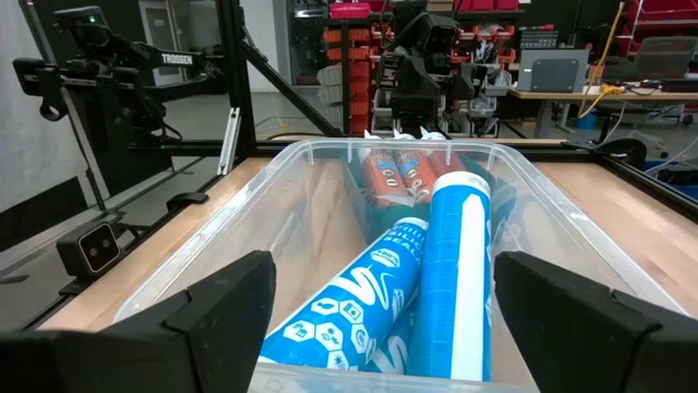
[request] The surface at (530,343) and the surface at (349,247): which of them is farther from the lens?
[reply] the surface at (349,247)
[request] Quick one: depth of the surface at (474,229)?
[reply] approx. 23.7 centimetres
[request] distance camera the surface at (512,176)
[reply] approx. 26.6 centimetres
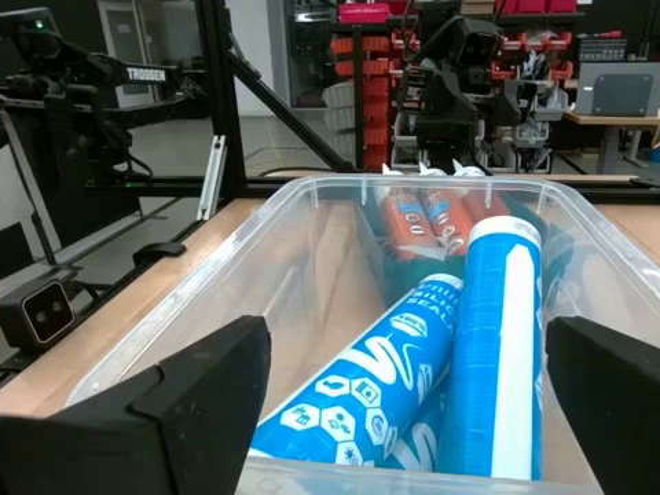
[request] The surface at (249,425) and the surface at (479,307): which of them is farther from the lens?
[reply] the surface at (479,307)
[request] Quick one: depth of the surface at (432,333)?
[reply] approx. 22.8 centimetres
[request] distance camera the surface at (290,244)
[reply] approx. 30.3 centimetres
